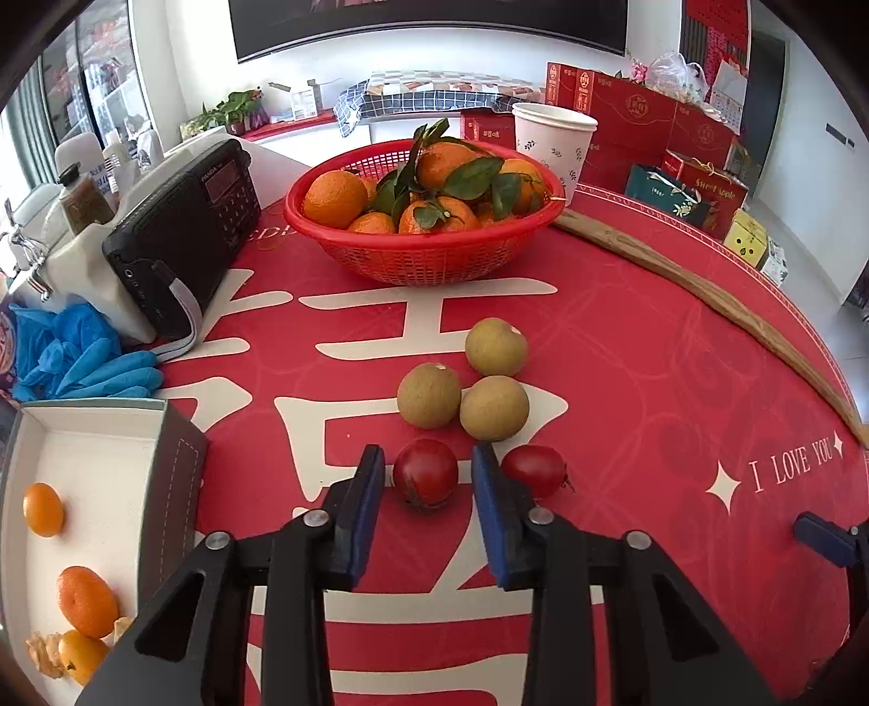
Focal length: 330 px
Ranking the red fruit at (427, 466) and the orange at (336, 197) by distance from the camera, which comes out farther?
orange
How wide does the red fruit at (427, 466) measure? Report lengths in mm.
22
